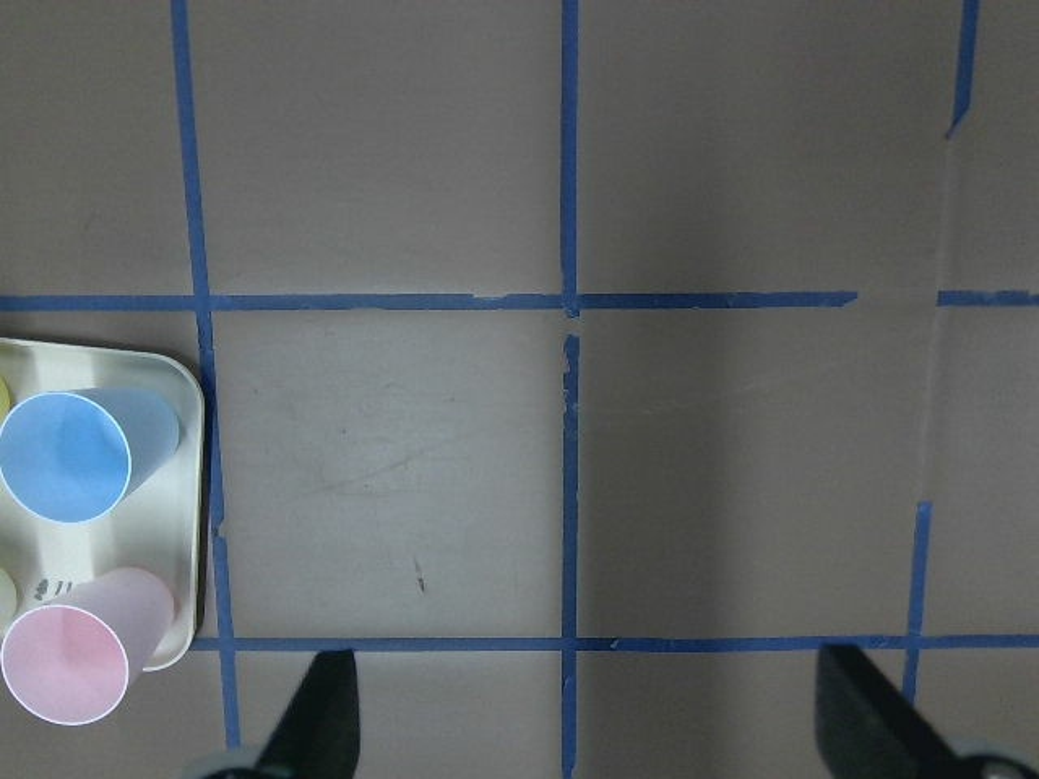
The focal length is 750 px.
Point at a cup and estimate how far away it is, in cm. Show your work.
Pixel: (73, 653)
Edge pixels: (67, 594), (119, 702)
Span in pixels = sqrt((119 - 67)**2 + (702 - 594)**2) = 120 px
Actual span ~ 7.2 cm
Depth = focal length * actual span / span in pixels = 750 * 7.2 / 120 = 45.0 cm
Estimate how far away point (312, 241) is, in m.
0.483
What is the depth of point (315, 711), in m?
0.121
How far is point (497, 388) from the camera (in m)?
0.498
